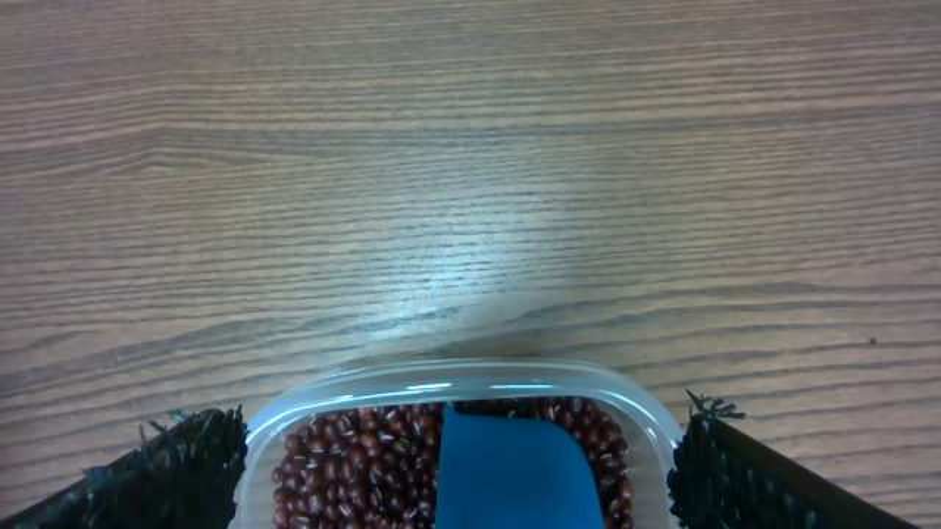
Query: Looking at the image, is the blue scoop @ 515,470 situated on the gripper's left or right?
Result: right
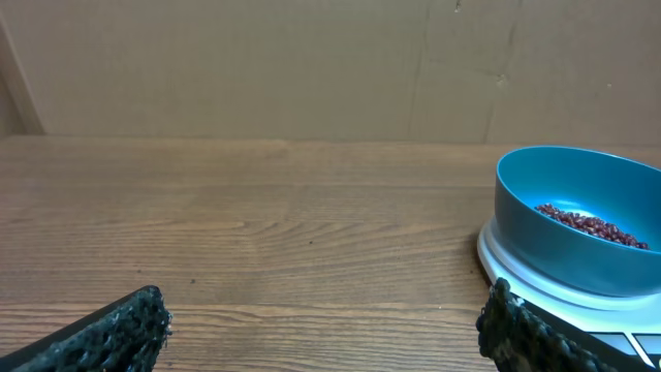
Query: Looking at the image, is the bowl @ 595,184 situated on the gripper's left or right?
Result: right
